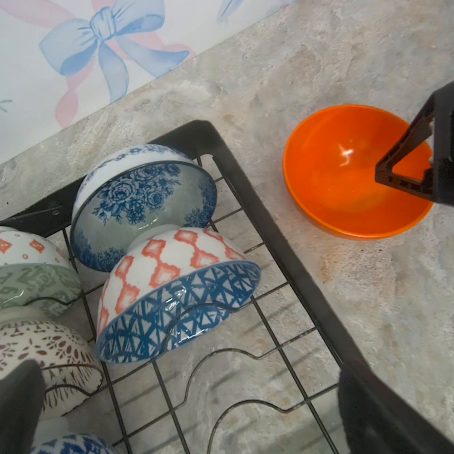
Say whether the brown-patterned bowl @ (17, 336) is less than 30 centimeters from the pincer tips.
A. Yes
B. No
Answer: A. Yes
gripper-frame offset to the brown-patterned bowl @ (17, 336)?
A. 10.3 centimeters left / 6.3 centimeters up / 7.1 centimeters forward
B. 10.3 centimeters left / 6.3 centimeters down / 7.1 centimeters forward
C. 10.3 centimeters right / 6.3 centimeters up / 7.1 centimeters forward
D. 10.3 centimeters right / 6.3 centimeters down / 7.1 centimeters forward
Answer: B. 10.3 centimeters left / 6.3 centimeters down / 7.1 centimeters forward
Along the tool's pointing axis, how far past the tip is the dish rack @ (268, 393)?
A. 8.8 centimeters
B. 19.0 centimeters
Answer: A. 8.8 centimeters
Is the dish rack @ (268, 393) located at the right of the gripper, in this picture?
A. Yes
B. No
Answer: A. Yes
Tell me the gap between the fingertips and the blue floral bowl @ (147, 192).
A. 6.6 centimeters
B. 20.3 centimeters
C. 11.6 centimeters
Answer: B. 20.3 centimeters
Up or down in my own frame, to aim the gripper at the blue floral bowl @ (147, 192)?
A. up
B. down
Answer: B. down
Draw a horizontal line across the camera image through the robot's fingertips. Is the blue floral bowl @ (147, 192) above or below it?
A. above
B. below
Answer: A. above
